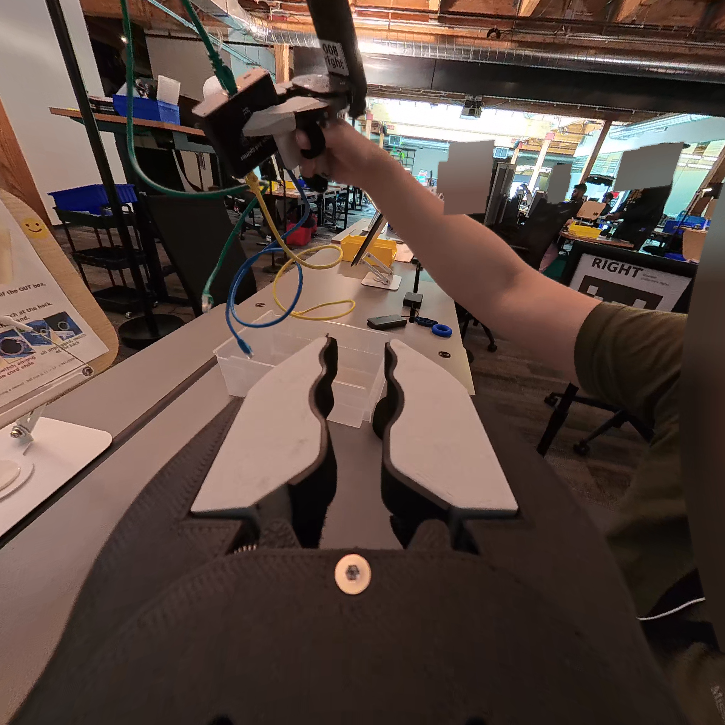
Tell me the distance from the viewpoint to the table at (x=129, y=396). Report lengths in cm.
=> The table at (x=129, y=396) sits about 56 centimeters away.
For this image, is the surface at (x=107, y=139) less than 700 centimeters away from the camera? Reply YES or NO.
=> YES
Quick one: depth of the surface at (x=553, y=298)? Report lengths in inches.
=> Roughly 15 inches.
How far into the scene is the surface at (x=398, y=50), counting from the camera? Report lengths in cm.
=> Looks like 459 centimeters.
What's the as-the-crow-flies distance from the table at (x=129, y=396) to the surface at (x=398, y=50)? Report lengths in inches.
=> That's roughly 249 inches.
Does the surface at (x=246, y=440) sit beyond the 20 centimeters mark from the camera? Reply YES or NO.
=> NO
